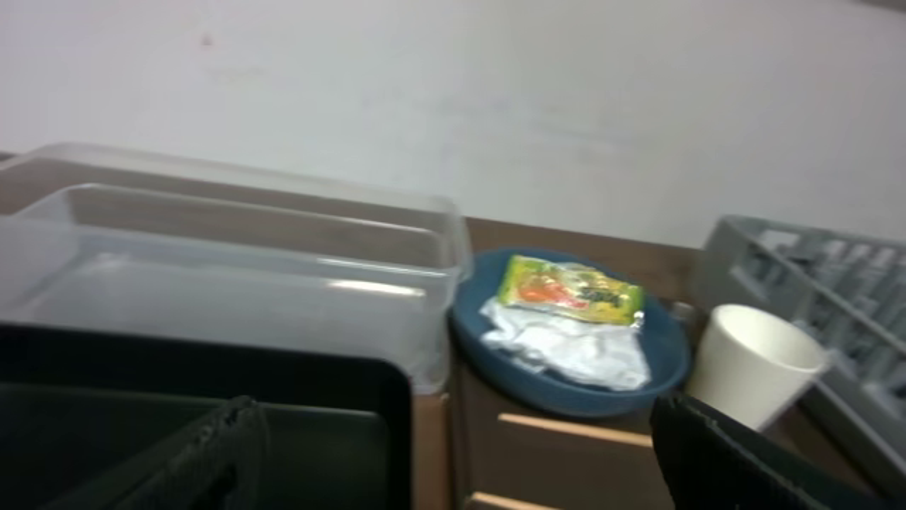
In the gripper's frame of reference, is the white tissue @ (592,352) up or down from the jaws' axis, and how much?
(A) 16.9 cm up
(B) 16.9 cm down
B
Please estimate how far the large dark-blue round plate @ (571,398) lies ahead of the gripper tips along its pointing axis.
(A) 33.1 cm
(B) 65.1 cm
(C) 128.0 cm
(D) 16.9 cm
D
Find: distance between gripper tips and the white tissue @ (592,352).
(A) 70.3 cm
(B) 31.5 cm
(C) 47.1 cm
B
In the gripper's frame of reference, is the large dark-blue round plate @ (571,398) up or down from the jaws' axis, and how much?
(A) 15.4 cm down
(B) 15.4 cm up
A
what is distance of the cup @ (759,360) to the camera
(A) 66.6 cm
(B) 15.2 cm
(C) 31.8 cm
C
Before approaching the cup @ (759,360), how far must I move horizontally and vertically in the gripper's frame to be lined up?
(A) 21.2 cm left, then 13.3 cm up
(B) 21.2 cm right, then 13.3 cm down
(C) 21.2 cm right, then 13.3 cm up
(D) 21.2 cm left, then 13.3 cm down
B
